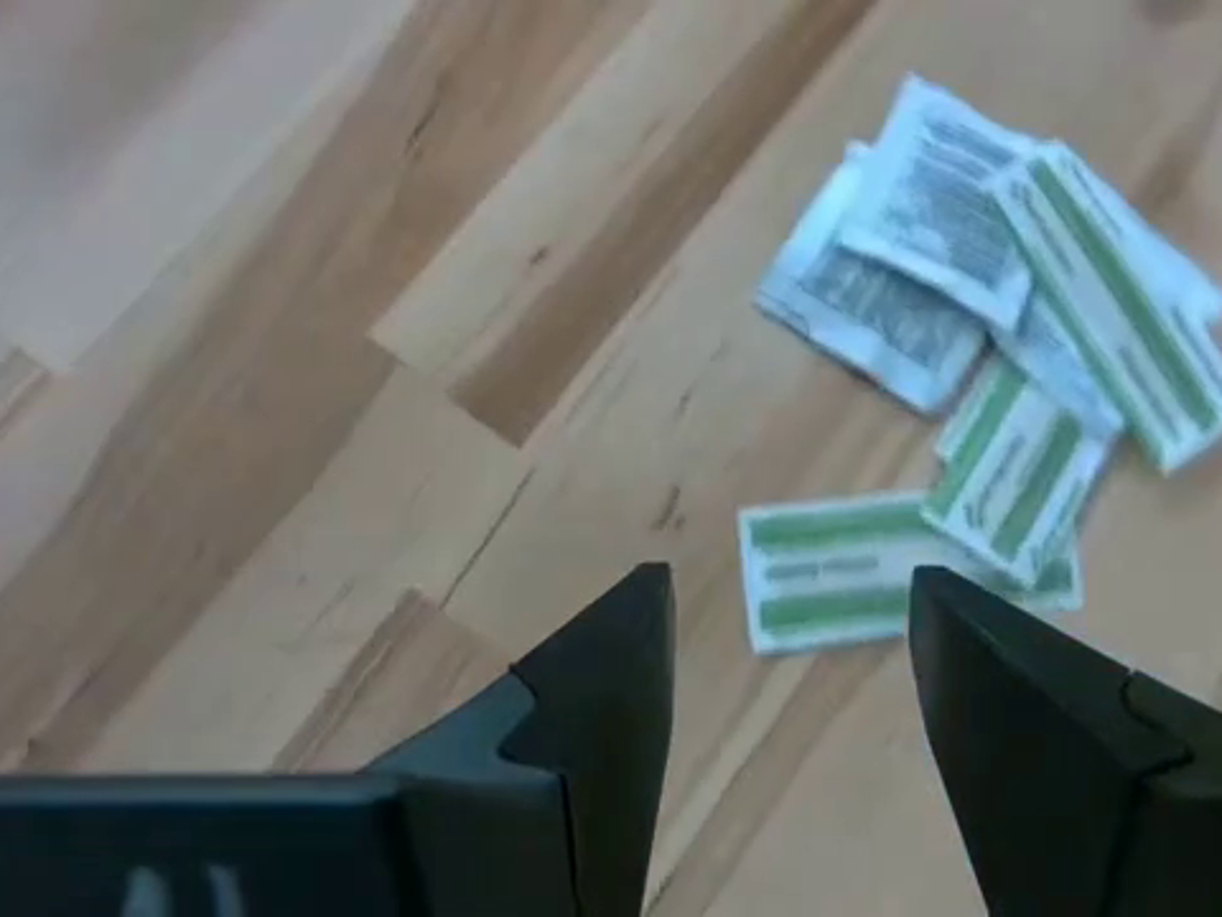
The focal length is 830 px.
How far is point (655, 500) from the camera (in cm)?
19.9
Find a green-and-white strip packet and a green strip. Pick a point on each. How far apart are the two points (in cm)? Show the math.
Green-and-white strip packet: pixel (1006, 500), depth ≈ 21.1 cm
Green strip: pixel (1136, 306), depth ≈ 21.9 cm
Difference across the image ≈ 6.4 cm
Depth difference = 21.9 − 21.1 = 0.8 cm
Total distance = √(difference across the image² + depth difference²) = √(6.4² + 0.8²) = 6.4 cm
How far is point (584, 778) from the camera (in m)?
0.060
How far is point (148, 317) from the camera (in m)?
0.184
